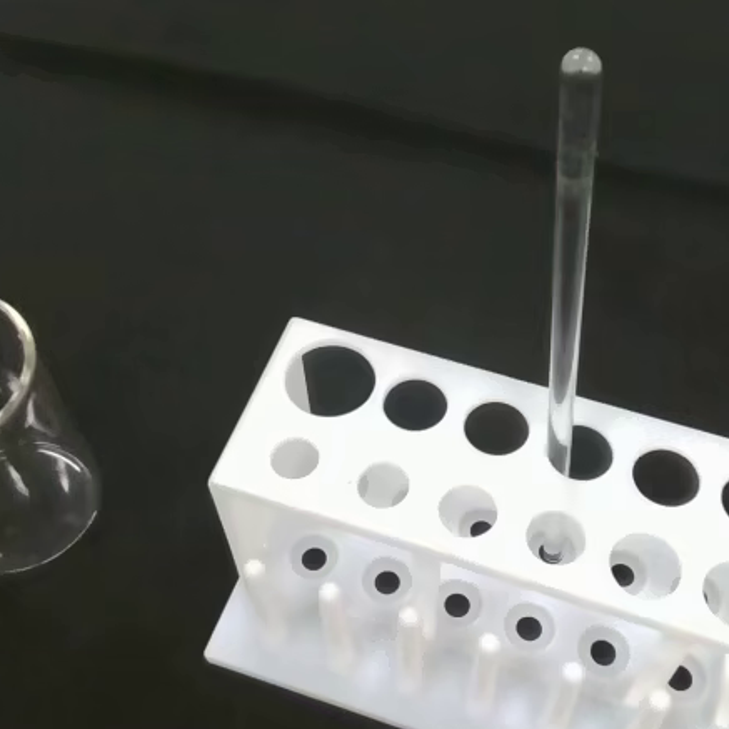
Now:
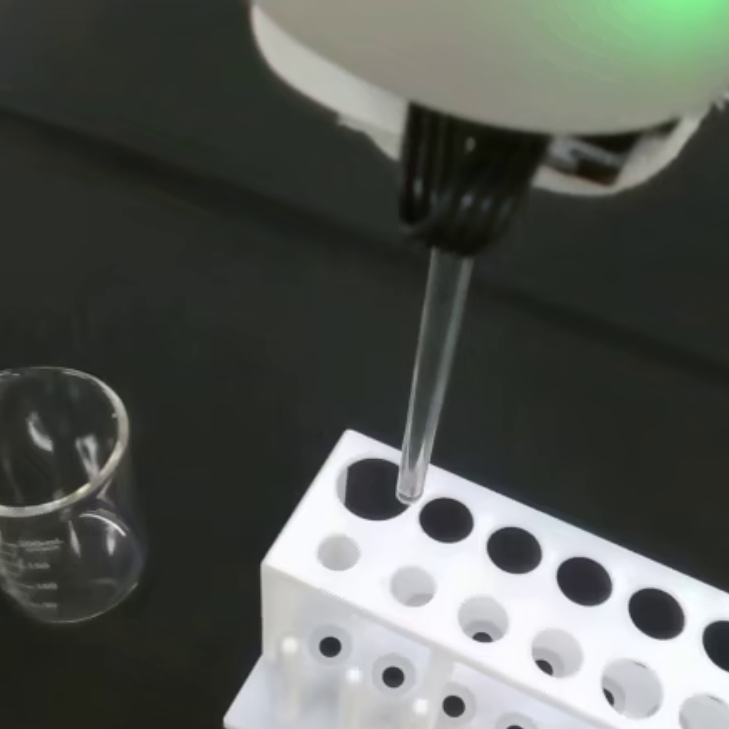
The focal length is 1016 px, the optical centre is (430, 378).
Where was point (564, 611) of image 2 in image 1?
[559, 489]
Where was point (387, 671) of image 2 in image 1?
[380, 577]
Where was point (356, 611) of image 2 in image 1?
[322, 521]
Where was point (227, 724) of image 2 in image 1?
[209, 658]
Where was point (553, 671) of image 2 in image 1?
[555, 557]
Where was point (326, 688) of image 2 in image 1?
[310, 606]
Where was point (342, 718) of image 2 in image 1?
[329, 637]
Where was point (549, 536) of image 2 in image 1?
[535, 407]
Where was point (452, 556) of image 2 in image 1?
[426, 444]
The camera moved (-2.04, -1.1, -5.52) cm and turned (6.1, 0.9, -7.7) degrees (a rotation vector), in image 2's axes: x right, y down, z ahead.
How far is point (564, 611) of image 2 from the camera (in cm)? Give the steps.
In image 1: (559, 489)
Lens distortion: small
With the camera's turn undone = (559, 489) rotated by (-6.1, -0.9, 7.7) degrees = (521, 615)
Shift in x = 521 − 564 = -43 px
Pixels from centre = 521 − 430 = 91 px
Depth = (focal length × move right − pixels from centre × move ahead) ÷ shift = (1016 × (-2.04) − 91 × (-5.52)) ÷ (-43) = (-2072.64 − (-502.32)) ÷ (-43) = -1570.32 ÷ (-43) = 36.5 cm
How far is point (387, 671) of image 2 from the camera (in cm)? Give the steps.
In image 1: (380, 577)
Lens distortion: small
With the camera's turn undone = (380, 577) rotated by (-6.1, -0.9, 7.7) degrees = (328, 682)
Shift in x = 328 − 387 = -59 px
Pixels from centre = 328 − 430 = -102 px
Depth = (focal length × move right − pixels from centre × move ahead) ÷ shift = (1016 × (-2.04) − (-102) × (-5.52)) ÷ (-59) = (-2072.64 − 563.04) ÷ (-59) = -2635.68 ÷ (-59) = 44.7 cm
